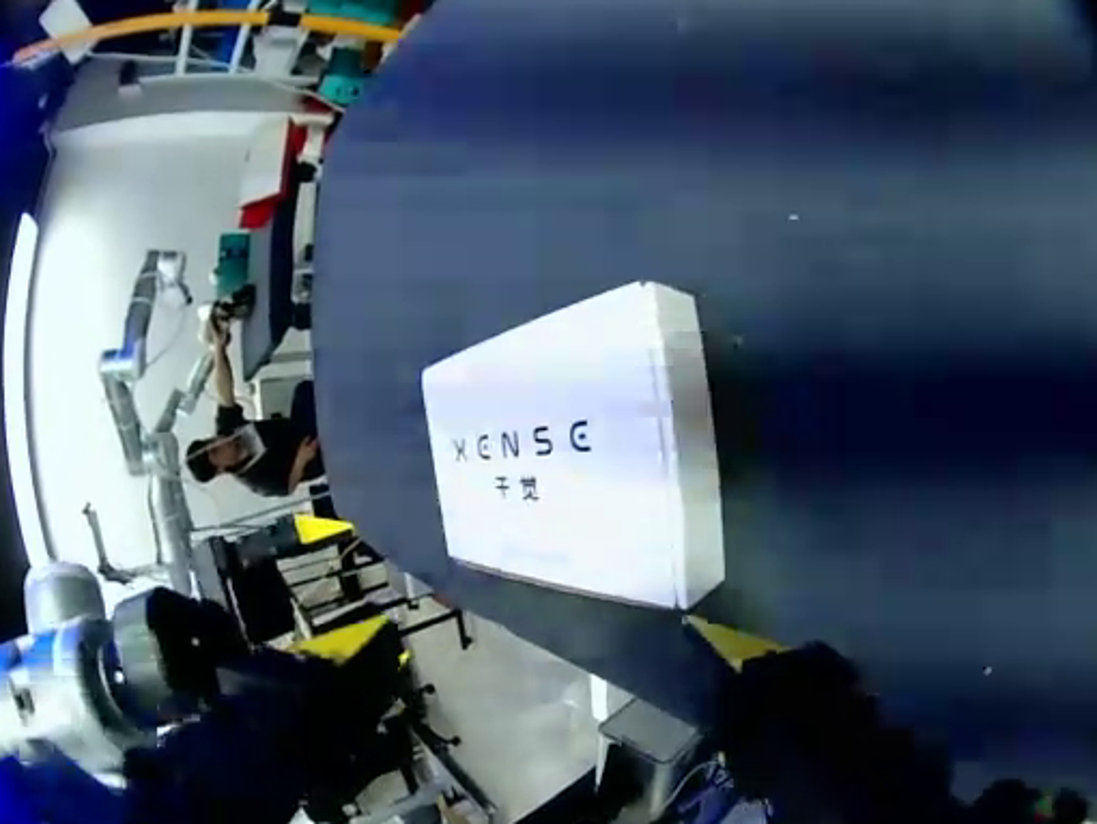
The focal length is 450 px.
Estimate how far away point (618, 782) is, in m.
0.914
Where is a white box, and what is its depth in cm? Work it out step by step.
Position in the image: (571, 422)
Edge pixels: (554, 312), (596, 595)
Size in the image = √((596 - 554)² + (595 - 312)²) = 286 px
Physical size ≈ 14.9 cm
Depth = focal length · physical size / size in the image = 450 · 14.9 / 286 = 23.4 cm
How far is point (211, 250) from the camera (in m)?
2.220
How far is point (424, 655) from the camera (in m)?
2.594
